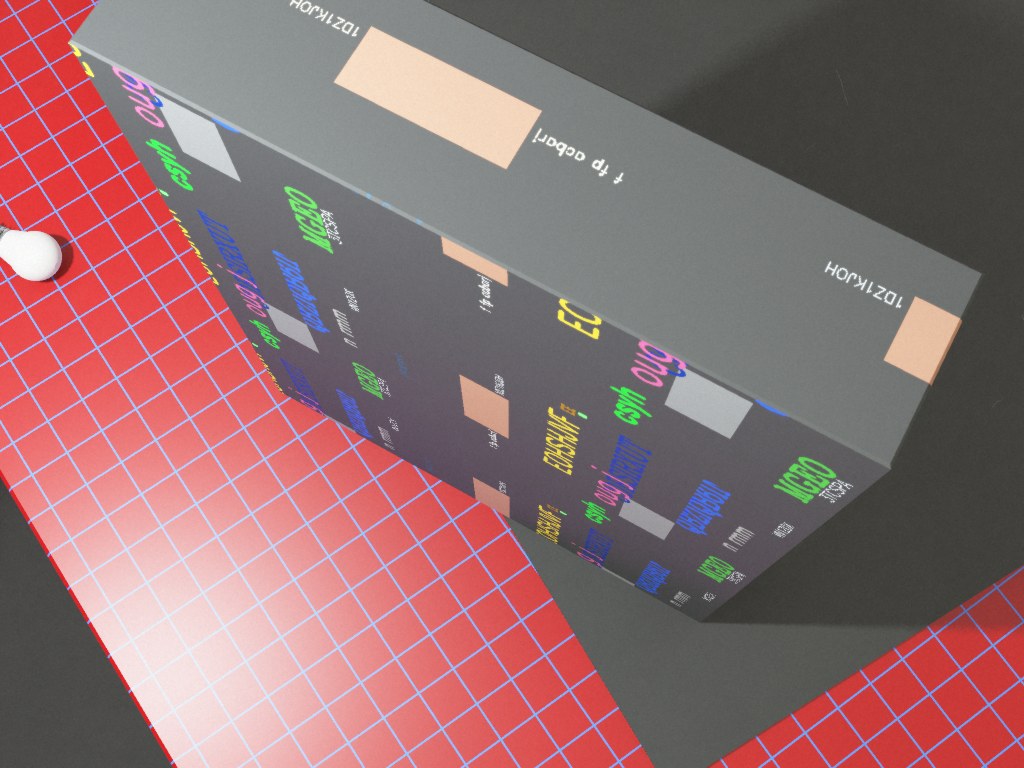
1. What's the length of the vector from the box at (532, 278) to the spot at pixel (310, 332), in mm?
177
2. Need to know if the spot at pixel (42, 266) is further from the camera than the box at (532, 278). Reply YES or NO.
YES.
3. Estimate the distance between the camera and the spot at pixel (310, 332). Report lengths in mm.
448
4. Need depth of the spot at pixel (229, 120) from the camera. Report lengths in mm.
300
